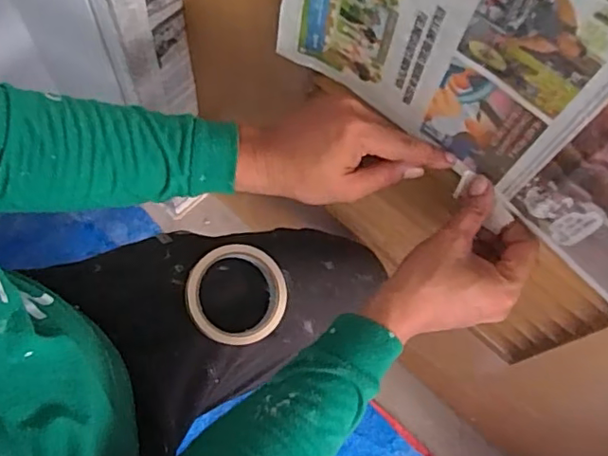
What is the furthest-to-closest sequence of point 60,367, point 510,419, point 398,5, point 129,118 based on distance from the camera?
point 510,419 > point 129,118 > point 398,5 > point 60,367

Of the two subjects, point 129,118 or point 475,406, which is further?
point 475,406

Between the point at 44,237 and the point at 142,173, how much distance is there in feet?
1.882

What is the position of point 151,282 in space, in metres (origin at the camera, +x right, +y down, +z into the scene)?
(-0.151, 0.054, 0.535)

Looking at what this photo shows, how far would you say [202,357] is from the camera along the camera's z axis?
1.768 feet

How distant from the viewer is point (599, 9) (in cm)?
31.7

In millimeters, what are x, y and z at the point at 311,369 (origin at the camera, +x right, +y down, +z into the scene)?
(4, 108, 422)

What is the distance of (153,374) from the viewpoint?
52.8cm

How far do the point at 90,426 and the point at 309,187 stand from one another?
25.2cm

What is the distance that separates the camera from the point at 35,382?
1.159 feet

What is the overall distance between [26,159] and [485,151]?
0.352 meters

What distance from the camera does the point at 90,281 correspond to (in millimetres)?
530

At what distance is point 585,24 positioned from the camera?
0.328m

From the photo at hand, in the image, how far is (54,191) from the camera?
0.442m

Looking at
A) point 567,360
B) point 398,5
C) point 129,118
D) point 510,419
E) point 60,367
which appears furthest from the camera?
point 510,419

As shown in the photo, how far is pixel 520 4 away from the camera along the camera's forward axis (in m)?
0.344

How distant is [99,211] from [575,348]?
0.745 meters

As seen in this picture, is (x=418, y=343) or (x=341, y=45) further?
(x=418, y=343)

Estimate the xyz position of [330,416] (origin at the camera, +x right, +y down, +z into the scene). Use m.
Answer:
(0.019, 0.141, 0.409)

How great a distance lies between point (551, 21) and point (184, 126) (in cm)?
26.8

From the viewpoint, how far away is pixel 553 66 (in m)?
0.359

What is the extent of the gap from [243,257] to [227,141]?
123mm

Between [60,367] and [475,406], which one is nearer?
[60,367]
